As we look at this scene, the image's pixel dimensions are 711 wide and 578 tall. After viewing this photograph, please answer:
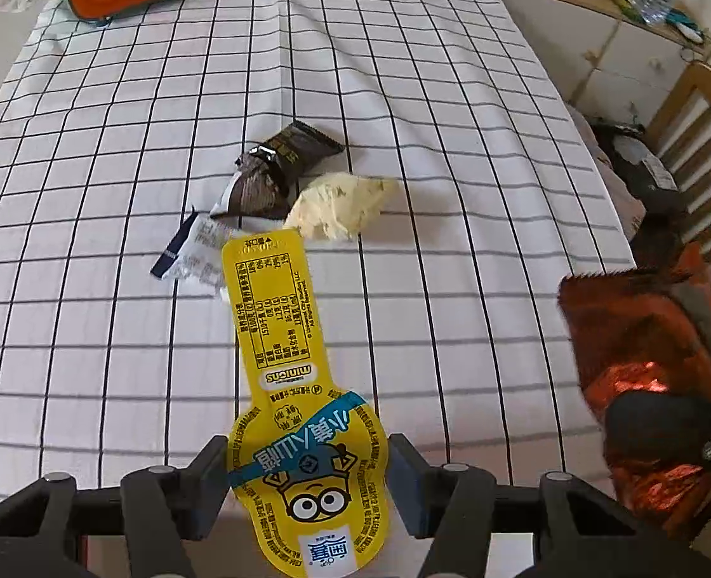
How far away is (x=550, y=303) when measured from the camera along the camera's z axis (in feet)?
1.234

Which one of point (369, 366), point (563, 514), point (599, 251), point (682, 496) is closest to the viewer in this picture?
point (563, 514)

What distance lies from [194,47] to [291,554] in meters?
0.523

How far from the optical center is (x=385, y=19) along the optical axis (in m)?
0.546

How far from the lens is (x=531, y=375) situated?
0.344m

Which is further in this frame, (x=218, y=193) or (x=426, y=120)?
(x=426, y=120)

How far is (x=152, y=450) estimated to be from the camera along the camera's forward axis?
0.278 metres

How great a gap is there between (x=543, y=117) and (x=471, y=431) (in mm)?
371

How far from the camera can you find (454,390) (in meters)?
0.329

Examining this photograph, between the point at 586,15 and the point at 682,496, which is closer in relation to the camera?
the point at 682,496

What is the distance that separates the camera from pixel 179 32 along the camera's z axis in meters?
0.485

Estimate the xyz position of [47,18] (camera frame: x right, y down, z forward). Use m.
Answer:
(-0.404, -0.387, 0.473)

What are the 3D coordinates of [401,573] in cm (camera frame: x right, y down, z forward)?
(3.3, 17.8, 26.2)

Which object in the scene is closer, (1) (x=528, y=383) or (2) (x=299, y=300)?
(2) (x=299, y=300)

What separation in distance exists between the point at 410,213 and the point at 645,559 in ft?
1.163

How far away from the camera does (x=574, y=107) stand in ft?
2.983

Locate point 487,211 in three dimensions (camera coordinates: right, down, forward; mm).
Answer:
(118, -70, 410)

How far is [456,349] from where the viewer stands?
34.4 cm

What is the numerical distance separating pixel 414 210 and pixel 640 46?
2.553 ft

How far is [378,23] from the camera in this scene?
53.8 centimetres

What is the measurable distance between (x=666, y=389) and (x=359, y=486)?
97 millimetres

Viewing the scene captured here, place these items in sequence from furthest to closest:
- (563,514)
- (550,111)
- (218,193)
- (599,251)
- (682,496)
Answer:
1. (550,111)
2. (599,251)
3. (218,193)
4. (682,496)
5. (563,514)

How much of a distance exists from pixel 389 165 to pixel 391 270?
0.362 ft
